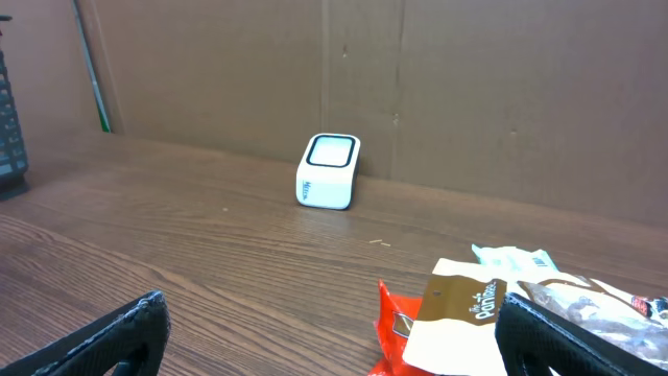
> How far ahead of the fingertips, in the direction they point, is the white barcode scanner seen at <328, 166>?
42.9cm
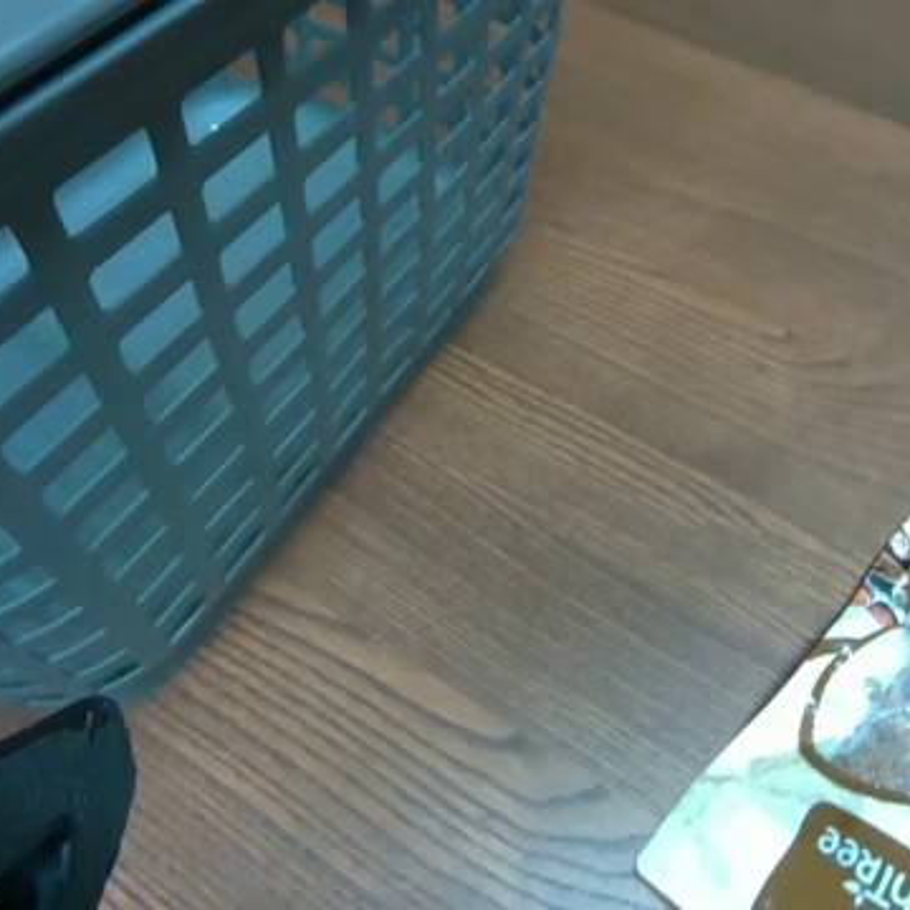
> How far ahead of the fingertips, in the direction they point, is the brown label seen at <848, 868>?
12.8cm
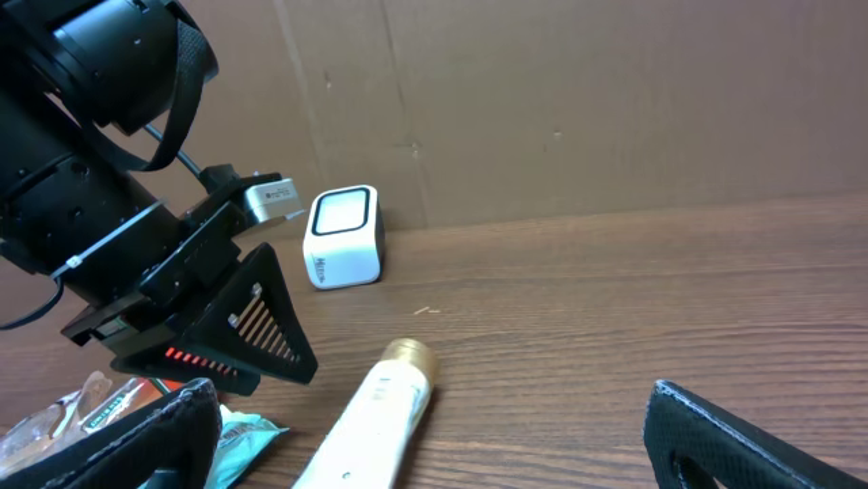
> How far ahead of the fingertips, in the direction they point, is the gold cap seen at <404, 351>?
20.2cm
